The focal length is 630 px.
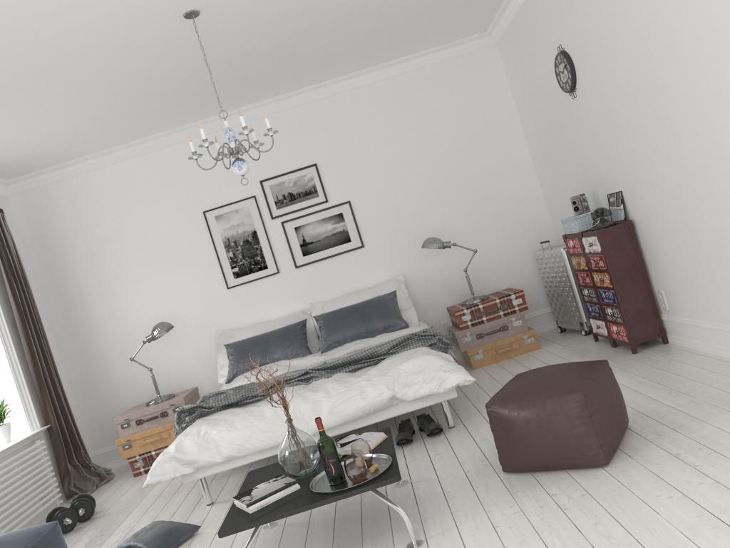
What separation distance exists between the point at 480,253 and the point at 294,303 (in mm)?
1937

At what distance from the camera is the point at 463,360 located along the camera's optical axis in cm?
615

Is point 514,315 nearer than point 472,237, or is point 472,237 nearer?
point 514,315

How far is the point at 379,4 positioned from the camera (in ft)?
15.6

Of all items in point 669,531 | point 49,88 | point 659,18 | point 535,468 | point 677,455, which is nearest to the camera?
point 669,531

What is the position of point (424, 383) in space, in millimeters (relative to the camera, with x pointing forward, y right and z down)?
(3975, 374, 688)

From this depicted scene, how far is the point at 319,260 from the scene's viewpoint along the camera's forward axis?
633 cm

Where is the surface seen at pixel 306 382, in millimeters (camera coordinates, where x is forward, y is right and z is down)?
(4486, -412, 766)

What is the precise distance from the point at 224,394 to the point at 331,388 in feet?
2.86

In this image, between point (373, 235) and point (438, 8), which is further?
point (373, 235)

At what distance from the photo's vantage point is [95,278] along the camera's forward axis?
20.7 ft

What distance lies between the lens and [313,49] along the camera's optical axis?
17.2 ft

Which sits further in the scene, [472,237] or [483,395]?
[472,237]

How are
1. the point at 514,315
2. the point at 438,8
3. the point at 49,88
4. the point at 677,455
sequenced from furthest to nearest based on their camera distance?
the point at 514,315 → the point at 438,8 → the point at 49,88 → the point at 677,455

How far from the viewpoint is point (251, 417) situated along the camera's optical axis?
4086mm

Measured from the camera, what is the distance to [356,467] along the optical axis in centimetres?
274

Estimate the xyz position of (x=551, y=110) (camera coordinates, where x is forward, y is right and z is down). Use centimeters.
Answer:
(545, 161, -141)

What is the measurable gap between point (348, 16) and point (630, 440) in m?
3.54

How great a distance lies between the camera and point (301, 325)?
5.92 metres

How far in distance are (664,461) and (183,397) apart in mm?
4115

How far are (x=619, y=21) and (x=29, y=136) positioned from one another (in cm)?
454

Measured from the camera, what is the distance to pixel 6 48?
3.67 metres

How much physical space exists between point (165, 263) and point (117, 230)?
0.58 meters
